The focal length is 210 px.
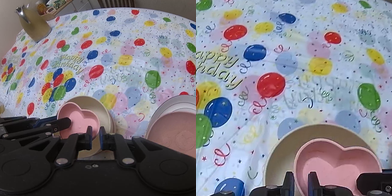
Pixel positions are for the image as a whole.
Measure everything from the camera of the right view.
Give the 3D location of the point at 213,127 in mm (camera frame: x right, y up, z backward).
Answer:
(-110, -37, -267)

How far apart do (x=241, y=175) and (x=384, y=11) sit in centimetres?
57.0

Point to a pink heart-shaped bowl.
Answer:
[325, 164]

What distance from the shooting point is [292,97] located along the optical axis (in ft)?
1.03

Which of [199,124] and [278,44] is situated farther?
[278,44]

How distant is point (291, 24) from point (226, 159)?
0.30 m

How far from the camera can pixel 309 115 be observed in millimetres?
300

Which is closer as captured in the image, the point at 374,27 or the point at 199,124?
the point at 199,124

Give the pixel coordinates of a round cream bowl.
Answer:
[281,156]

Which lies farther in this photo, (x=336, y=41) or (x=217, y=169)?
(x=336, y=41)

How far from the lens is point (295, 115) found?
29.7cm

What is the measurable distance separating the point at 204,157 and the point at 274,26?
280 millimetres

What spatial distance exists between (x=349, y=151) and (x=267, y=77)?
0.20 m

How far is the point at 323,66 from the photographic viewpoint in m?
0.35

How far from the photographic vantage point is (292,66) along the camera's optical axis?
1.138 ft

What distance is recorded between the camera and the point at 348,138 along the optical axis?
185 mm

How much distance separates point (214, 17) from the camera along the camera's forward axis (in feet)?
1.29

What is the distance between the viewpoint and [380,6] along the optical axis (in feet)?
1.80

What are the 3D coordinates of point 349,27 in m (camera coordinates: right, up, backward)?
(0.125, 0.166, -0.451)
